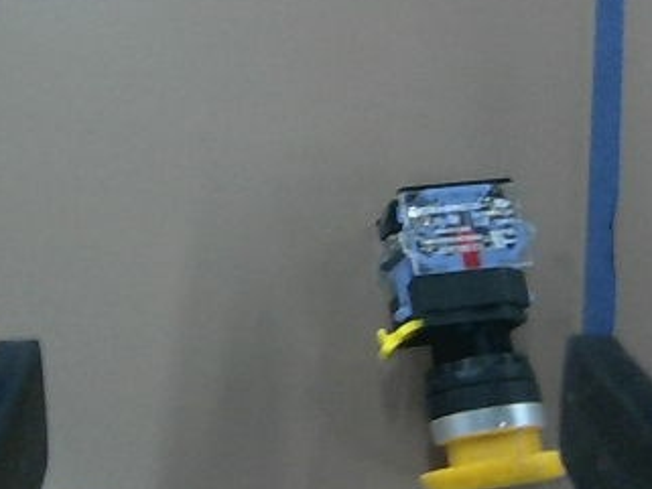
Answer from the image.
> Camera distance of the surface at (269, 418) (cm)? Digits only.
26.6
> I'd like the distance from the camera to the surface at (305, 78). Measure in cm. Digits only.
29.4
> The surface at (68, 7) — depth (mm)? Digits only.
285
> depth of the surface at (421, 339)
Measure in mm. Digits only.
261
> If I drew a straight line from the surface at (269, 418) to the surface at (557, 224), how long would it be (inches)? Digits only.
4.2
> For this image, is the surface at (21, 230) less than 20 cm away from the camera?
no
